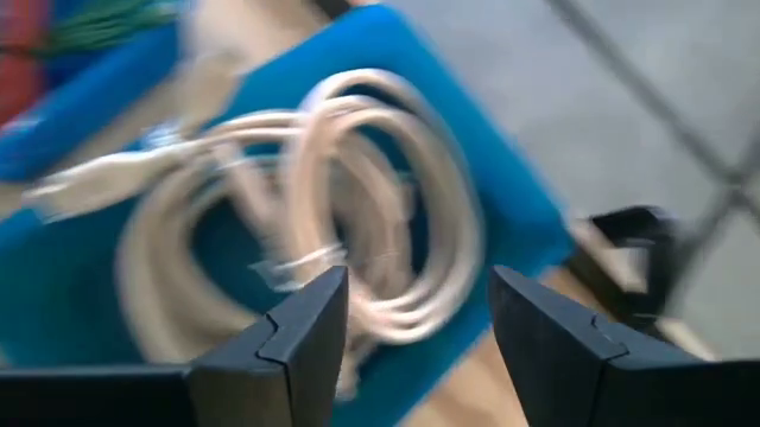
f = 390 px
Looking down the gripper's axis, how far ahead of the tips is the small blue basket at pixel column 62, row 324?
Estimated 68 millimetres.
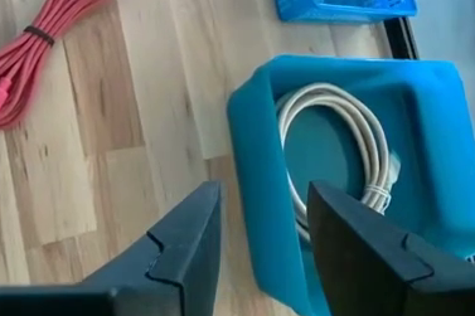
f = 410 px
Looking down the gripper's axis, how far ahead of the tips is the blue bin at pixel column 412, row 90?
Estimated 331 millimetres.
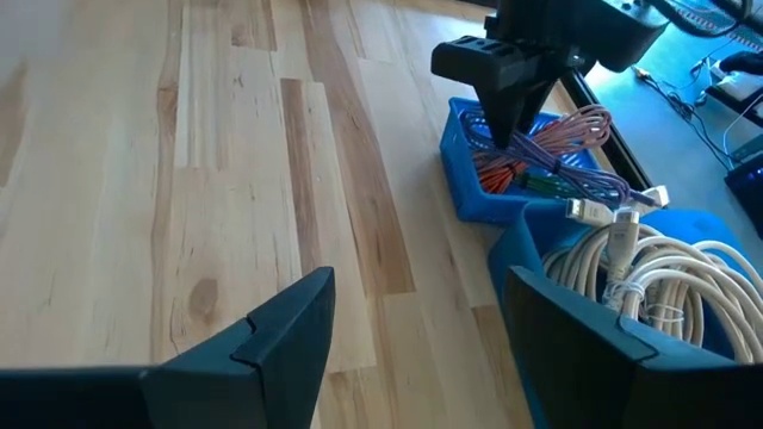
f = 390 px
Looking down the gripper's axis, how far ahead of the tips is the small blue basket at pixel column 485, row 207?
Estimated 218 millimetres.
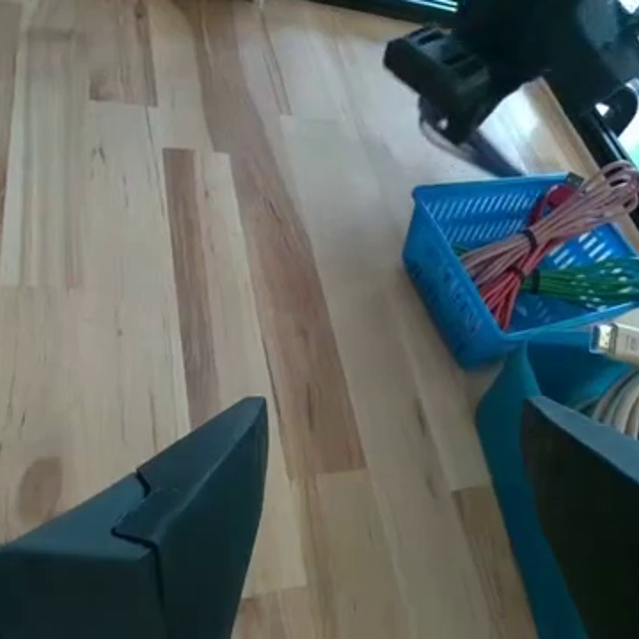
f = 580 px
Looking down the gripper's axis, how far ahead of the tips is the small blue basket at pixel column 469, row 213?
Estimated 289 millimetres.
